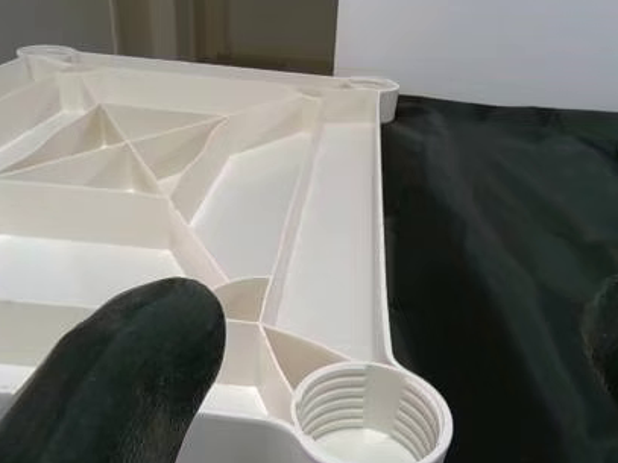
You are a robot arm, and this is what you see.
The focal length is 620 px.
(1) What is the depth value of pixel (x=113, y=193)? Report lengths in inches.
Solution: 13.7
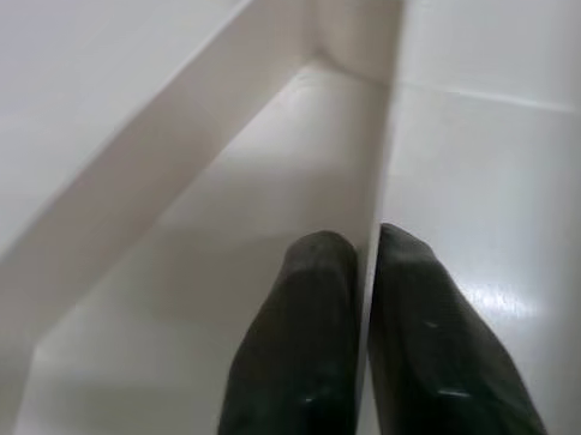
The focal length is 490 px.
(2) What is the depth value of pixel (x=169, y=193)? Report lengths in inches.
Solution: 4.8
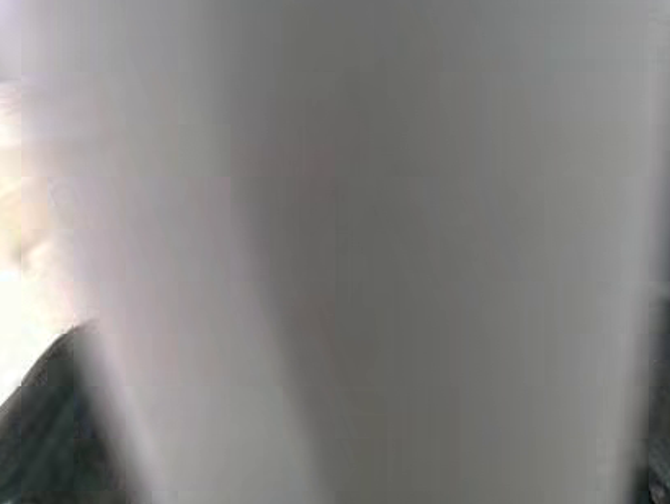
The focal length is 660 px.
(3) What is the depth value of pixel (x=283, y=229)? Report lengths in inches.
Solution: 2.5
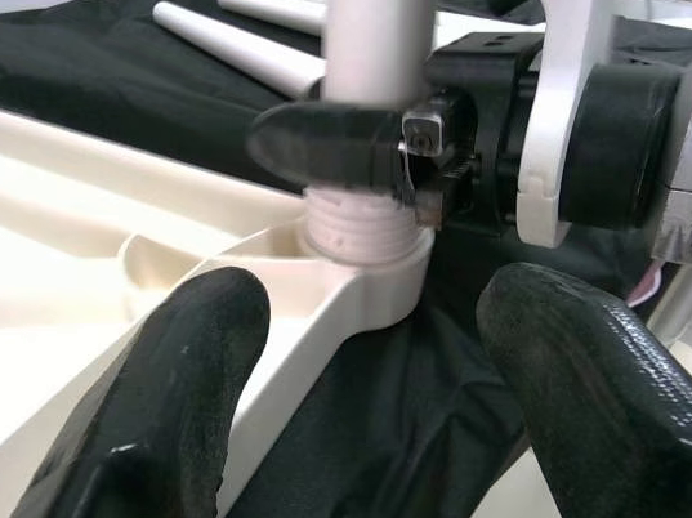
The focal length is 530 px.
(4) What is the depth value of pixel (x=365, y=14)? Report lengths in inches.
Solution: 6.4
